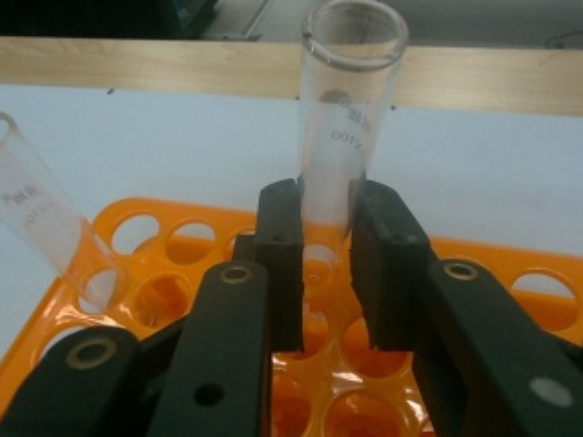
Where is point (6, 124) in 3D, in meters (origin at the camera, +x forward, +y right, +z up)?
(0.080, -0.058, 0.019)

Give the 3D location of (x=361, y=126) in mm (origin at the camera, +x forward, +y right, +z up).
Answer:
(72, 13, 17)

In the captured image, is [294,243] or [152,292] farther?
[152,292]

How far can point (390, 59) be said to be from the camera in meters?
0.064

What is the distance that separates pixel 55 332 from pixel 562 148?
9.48 inches

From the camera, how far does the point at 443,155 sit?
0.693ft

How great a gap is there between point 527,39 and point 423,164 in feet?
4.930

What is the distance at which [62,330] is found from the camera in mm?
125

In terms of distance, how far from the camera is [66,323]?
0.410 ft

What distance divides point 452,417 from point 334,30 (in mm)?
70

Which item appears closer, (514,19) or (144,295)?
(144,295)

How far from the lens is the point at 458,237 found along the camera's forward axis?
7.08 inches

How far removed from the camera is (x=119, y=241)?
0.202m

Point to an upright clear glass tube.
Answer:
[350, 110]

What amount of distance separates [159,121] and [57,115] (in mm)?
79

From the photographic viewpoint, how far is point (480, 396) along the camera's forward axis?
0.053 metres

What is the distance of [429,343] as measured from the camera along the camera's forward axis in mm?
77

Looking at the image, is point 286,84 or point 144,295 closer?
point 144,295
